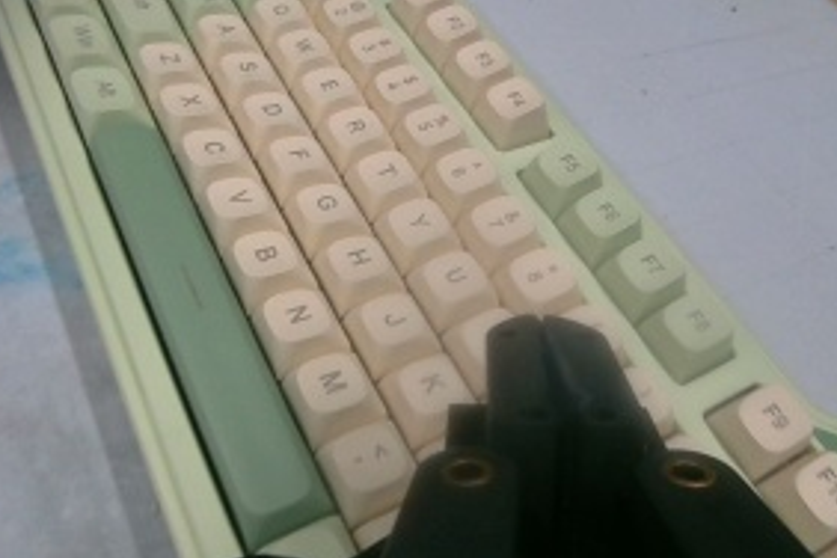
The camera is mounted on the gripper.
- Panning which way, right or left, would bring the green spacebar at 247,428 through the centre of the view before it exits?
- left
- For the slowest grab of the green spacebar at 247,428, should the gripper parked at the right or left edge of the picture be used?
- right
